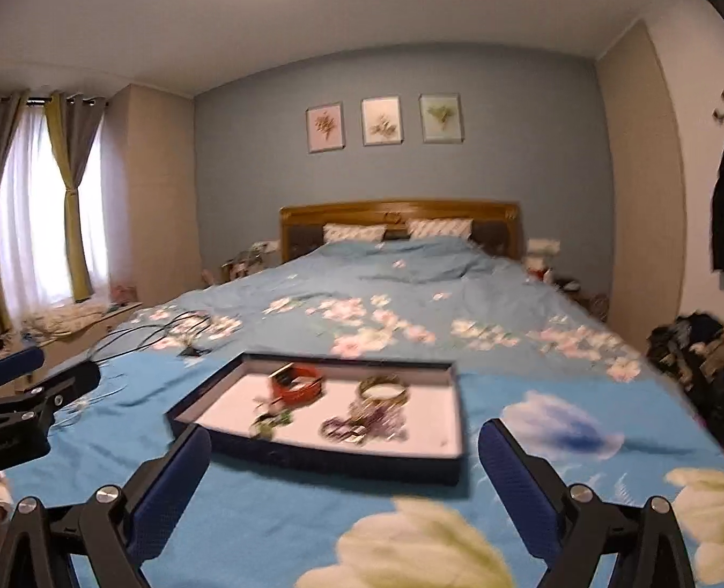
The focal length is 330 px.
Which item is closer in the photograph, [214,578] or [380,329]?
[214,578]

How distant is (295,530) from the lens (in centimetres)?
18.9

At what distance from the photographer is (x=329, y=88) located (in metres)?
2.319

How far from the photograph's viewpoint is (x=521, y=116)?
2.019m

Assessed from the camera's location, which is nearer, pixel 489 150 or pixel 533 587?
pixel 533 587

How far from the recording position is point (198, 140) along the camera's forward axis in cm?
269.3

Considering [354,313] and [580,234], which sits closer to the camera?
[354,313]

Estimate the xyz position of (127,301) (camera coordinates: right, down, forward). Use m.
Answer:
(-1.912, 0.003, 2.206)

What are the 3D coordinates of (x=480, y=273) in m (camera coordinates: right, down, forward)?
(0.655, -0.124, 1.740)

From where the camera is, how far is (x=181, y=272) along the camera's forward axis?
2.698m

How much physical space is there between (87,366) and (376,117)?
2548mm

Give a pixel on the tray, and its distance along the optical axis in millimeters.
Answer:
(341, 460), 245 millimeters

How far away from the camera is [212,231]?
9.413ft

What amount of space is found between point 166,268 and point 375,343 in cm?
253.6

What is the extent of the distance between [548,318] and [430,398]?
80.4cm

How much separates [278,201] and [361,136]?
878 millimetres

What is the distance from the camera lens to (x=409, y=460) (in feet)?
0.762

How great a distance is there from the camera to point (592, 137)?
74.28 inches
